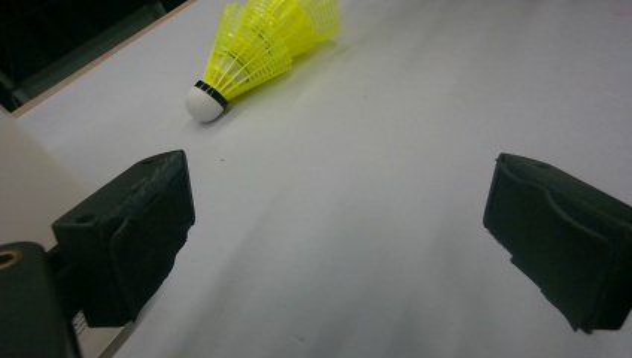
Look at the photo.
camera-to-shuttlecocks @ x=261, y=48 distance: 23.4 centimeters
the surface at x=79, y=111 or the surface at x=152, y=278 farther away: the surface at x=79, y=111
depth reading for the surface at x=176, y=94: 28.6 centimeters
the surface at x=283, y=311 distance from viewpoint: 13.1 centimeters
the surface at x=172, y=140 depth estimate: 23.6 centimeters
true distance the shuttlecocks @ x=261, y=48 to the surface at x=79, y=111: 20.9 centimeters
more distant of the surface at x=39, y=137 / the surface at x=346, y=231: the surface at x=39, y=137
